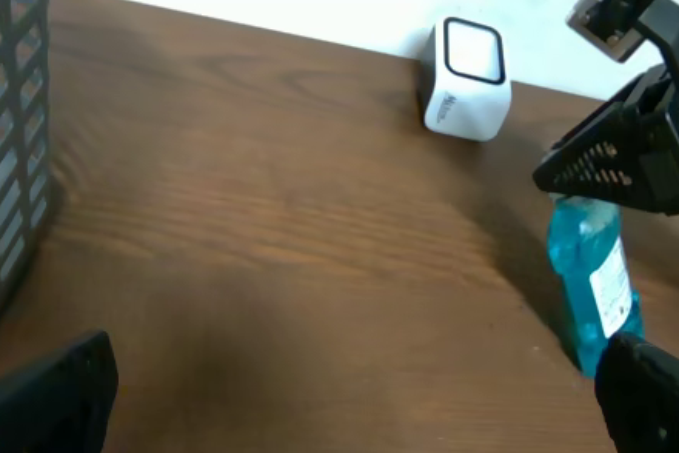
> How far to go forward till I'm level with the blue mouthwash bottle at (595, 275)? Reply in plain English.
The remaining forward travel before the fingers are even with the blue mouthwash bottle at (595, 275) is 206 millimetres.
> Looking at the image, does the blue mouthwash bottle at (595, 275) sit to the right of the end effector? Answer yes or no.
yes
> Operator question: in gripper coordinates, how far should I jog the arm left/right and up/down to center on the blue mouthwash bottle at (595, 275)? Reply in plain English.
Aligning the claw with the blue mouthwash bottle at (595, 275) in the tool frame takes 165 millimetres right and 133 millimetres down.
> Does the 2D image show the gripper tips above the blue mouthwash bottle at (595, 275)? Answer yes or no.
No.
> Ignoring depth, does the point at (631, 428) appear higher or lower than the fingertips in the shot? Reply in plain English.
The point at (631, 428) is lower in the shot.
